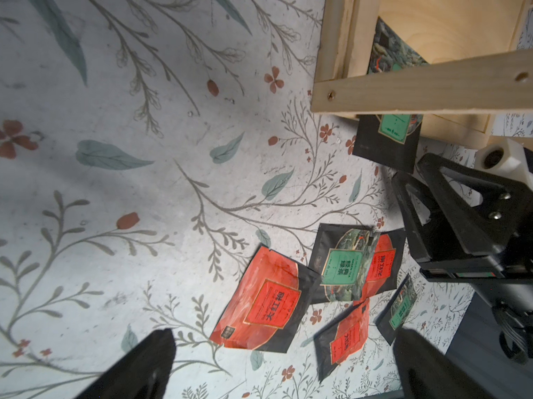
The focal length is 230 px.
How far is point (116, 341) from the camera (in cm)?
14.2
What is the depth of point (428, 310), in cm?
44.6
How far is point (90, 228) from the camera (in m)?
0.120
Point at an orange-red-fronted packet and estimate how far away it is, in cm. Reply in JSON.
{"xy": [259, 320], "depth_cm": 19.9}
